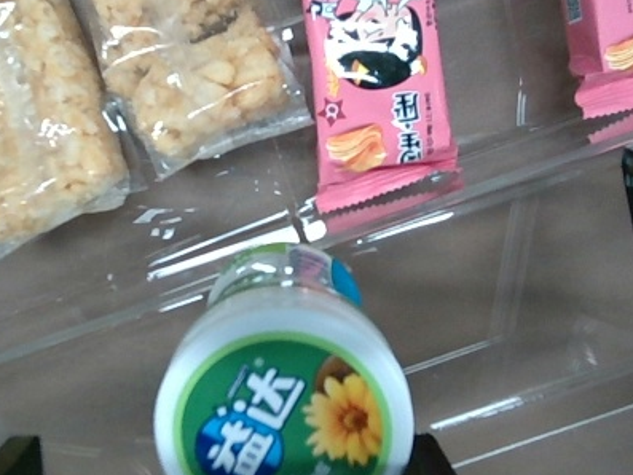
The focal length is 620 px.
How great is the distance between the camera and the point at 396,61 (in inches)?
8.79

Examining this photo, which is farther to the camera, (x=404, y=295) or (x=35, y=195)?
(x=404, y=295)

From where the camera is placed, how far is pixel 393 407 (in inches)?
5.09

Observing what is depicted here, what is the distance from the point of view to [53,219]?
23.6 cm

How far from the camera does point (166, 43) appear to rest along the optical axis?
0.237 metres

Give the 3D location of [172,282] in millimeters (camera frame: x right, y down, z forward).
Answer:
(-68, 22, 288)

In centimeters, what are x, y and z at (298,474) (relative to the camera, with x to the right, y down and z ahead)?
(-0.4, 5.0, 13.0)

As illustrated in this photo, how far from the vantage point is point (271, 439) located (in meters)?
0.128

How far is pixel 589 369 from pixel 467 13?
183 millimetres

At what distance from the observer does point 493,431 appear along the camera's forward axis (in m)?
0.316

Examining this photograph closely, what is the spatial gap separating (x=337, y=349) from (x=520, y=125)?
20.6 centimetres

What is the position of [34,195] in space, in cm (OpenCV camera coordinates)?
(-11.1, -1.7, 23.3)

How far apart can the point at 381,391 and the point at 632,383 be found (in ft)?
0.794

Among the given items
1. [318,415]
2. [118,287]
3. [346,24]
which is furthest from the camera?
[118,287]

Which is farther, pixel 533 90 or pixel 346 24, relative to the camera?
pixel 533 90

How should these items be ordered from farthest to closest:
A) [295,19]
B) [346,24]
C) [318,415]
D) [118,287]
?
[118,287], [295,19], [346,24], [318,415]

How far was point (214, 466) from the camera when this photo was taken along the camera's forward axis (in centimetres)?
12.8

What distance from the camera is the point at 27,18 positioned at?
0.786 feet

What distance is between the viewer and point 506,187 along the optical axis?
299 millimetres

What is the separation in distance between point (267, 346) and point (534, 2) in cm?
23.6

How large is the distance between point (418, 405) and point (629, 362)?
0.107 m

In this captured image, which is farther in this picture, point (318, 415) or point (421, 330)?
point (421, 330)

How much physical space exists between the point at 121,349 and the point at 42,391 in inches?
1.76
